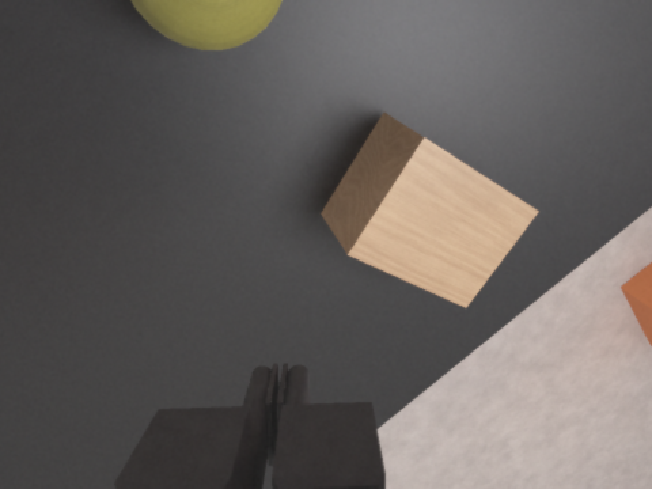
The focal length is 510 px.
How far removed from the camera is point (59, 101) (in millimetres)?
156

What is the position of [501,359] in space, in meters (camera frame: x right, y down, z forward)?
(0.551, 0.359, 1.580)

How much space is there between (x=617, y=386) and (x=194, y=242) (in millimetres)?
2044

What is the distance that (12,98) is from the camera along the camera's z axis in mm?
153

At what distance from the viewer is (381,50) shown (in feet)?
0.576

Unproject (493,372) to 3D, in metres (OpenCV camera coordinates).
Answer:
(0.531, 0.406, 1.600)

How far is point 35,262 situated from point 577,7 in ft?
0.708

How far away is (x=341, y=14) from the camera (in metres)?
0.167

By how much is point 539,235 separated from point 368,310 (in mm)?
88

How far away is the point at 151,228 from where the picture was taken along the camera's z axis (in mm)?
182

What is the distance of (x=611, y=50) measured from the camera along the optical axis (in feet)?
0.658

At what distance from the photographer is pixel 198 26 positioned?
123 mm

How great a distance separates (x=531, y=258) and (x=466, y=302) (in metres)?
0.065

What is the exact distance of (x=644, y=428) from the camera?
2.019 metres
